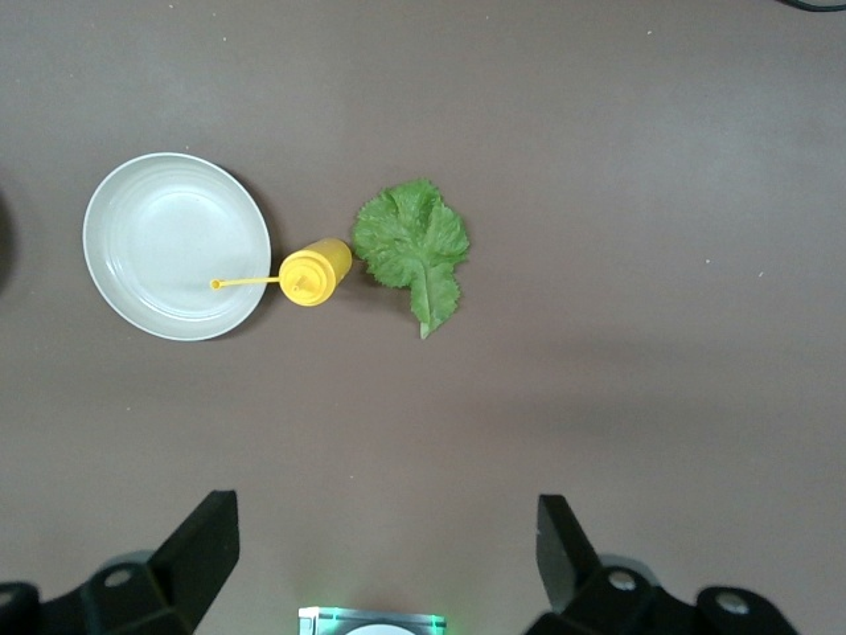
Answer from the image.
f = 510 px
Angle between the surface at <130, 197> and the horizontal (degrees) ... 22
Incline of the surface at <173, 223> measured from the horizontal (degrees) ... 2
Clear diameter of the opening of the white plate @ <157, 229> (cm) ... 19
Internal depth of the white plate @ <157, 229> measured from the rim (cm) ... 2
